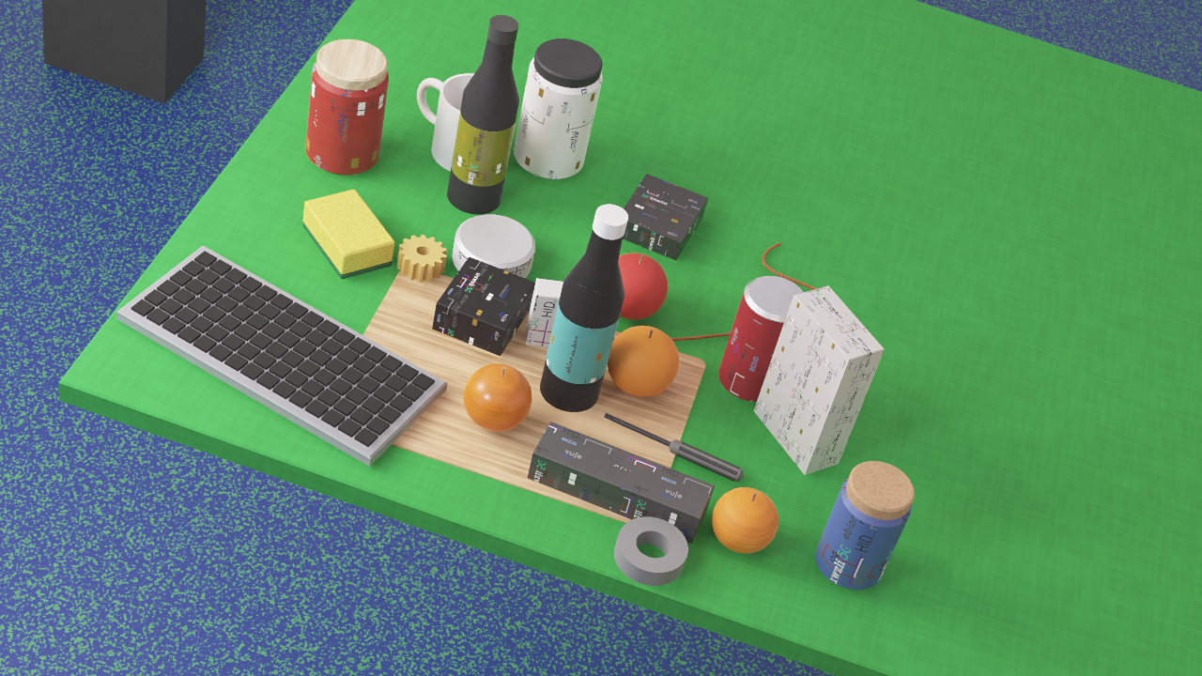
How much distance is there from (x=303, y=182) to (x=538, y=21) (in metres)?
0.453

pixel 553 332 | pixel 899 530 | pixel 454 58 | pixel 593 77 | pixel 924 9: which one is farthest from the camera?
pixel 924 9

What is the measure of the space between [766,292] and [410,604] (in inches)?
39.34

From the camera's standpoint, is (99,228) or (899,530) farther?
(99,228)

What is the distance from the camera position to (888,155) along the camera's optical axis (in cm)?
222.4

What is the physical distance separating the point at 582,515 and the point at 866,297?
1.588 feet

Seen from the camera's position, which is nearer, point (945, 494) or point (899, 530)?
point (899, 530)

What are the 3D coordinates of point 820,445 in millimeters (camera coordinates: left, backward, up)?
(-213, -1783, -105)

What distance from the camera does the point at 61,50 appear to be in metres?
3.293

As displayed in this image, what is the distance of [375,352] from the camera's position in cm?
179.6

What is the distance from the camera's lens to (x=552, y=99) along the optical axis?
6.529ft

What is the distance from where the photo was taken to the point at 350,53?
1.953 meters

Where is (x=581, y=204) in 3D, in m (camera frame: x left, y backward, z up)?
(0.022, -2.050, 0.150)

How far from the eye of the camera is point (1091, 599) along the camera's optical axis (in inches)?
69.25

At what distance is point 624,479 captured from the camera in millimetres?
1708

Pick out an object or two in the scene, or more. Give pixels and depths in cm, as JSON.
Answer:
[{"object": "sponge", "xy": [347, 234], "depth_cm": 189.0}, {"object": "bottle", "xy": [587, 318], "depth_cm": 172.4}]

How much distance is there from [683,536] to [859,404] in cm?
22.2

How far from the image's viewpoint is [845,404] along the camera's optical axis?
5.749 ft
